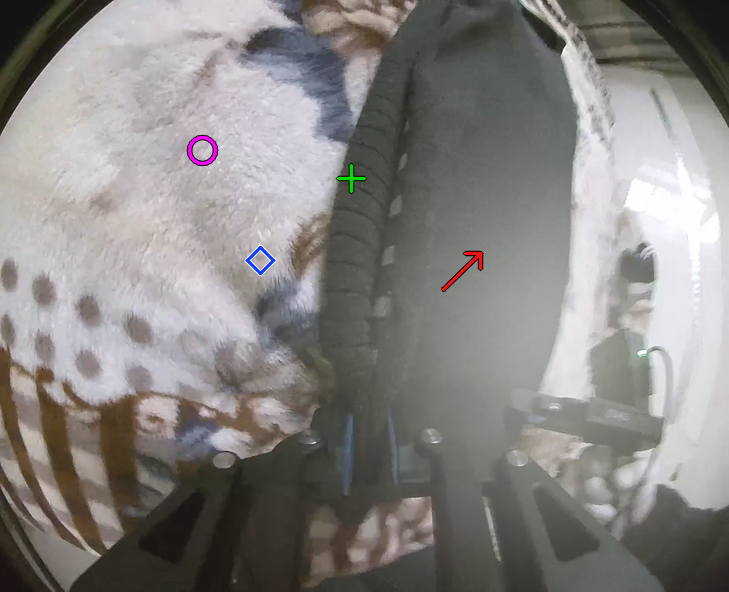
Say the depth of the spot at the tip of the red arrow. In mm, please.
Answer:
about 142 millimetres
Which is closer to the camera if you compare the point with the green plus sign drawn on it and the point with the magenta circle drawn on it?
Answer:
the point with the magenta circle drawn on it
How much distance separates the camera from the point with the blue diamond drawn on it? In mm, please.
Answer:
about 86 millimetres
